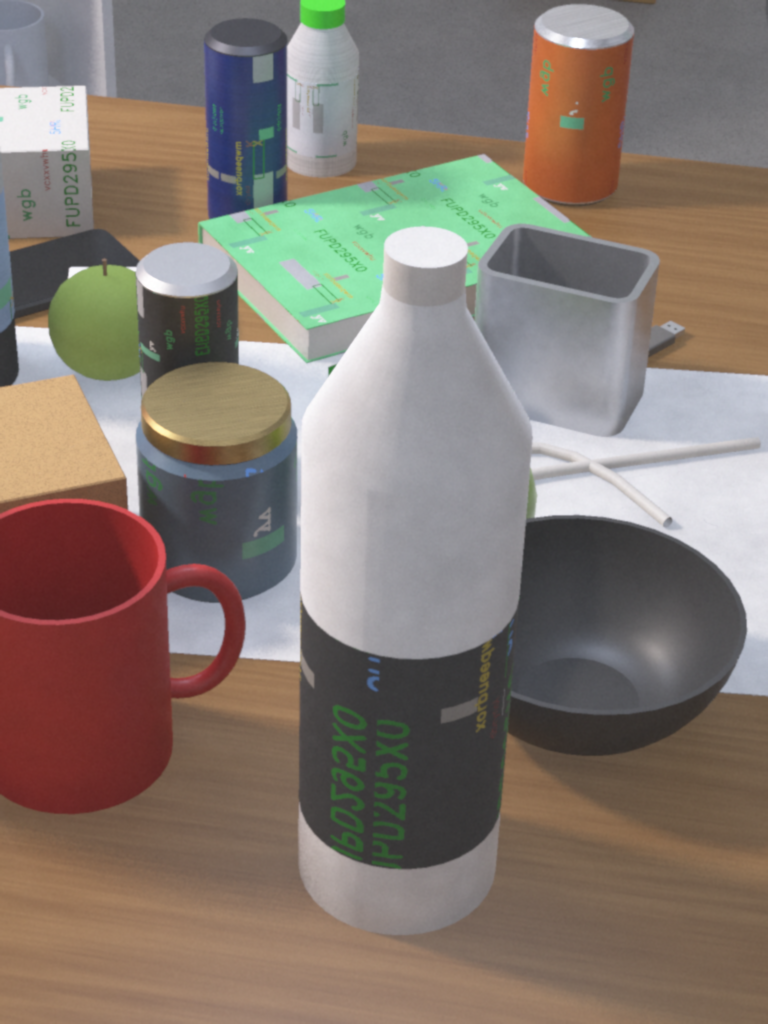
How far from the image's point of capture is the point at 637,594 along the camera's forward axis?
41.37 inches

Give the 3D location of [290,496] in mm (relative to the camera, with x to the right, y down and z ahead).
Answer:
(-47, -8, 1063)

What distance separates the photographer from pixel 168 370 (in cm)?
110.1

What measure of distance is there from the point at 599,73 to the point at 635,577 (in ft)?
1.51

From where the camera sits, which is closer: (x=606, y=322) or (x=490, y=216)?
(x=606, y=322)

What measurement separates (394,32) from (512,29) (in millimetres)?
181

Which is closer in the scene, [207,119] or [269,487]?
[269,487]

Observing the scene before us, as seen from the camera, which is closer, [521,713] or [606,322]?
[521,713]

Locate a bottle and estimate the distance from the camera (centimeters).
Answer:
(409, 603), 79.4 centimeters

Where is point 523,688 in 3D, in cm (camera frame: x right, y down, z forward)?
(6.8, 8.6, 102.7)

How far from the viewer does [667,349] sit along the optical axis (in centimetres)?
129.4

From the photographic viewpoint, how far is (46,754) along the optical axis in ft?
3.06

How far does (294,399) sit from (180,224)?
227 mm

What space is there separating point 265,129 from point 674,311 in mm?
286

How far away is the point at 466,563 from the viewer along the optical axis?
0.79 meters

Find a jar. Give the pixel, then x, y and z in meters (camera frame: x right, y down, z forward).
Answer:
(220,474), at (-0.080, -0.018, 1.027)

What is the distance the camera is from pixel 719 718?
1.02 metres

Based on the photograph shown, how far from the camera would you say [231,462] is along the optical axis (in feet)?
3.37

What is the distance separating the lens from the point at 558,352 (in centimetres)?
119.2
